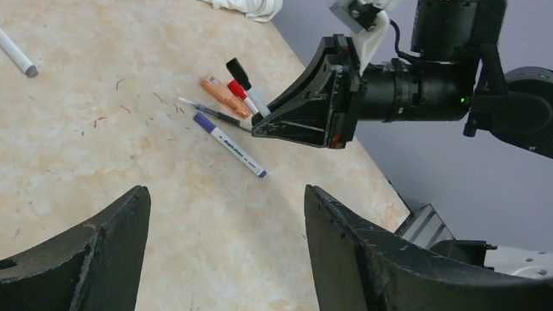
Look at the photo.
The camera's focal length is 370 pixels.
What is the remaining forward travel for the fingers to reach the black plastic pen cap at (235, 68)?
208 mm
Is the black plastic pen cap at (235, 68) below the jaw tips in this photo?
no
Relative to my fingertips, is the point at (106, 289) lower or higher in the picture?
lower
